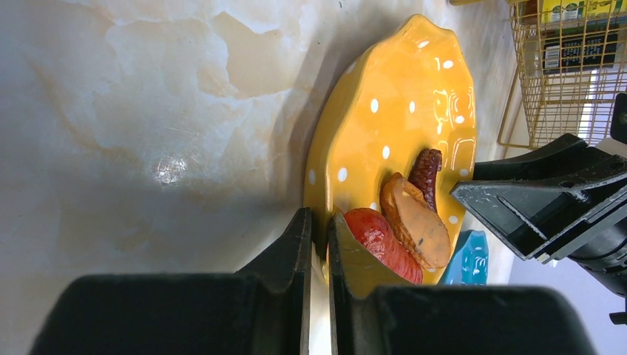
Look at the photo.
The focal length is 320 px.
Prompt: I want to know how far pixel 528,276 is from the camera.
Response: About 73.6 cm

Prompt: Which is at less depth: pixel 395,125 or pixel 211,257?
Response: Pixel 211,257

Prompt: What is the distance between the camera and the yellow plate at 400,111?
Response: About 19.9 cm

